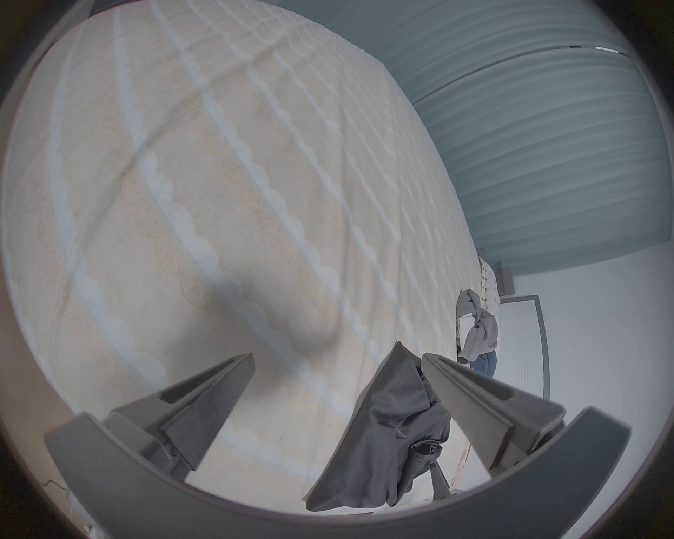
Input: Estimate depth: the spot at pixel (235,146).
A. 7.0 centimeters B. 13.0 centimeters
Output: B. 13.0 centimeters
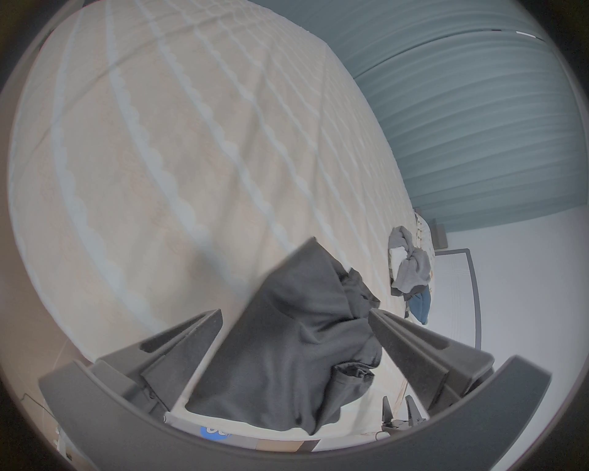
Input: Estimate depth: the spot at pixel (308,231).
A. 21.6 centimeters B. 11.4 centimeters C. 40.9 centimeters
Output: A. 21.6 centimeters
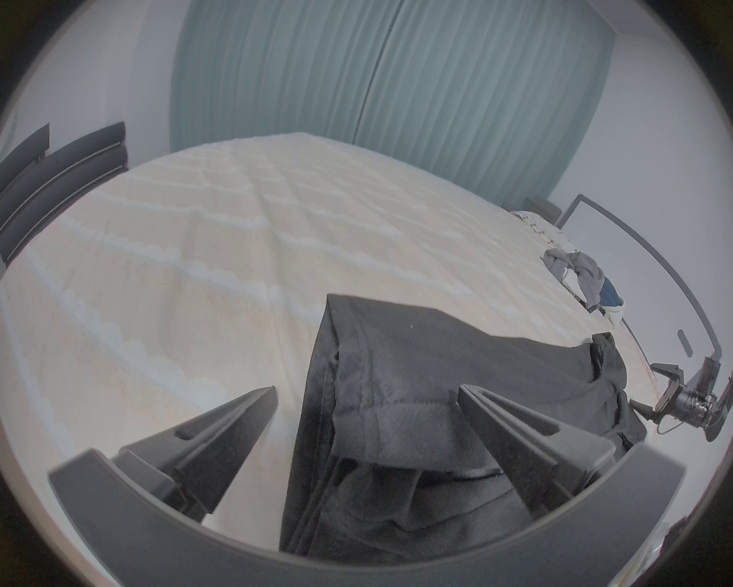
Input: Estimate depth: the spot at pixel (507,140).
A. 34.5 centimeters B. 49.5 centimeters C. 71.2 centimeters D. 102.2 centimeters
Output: D. 102.2 centimeters
